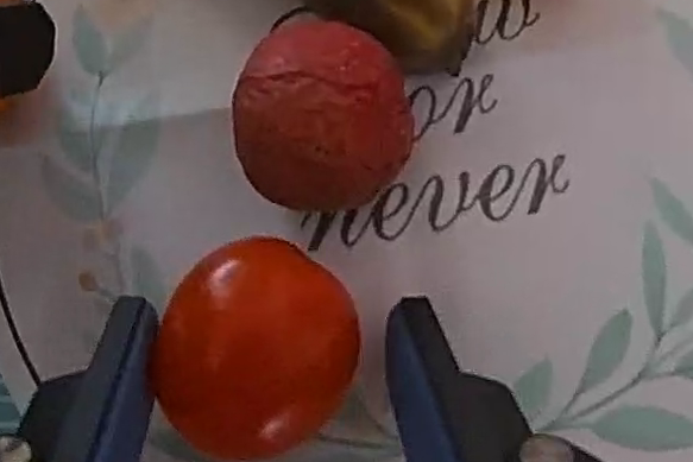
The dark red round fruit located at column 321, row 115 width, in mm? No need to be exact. 30 millimetres
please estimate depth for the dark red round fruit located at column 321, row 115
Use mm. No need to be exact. 116 millimetres
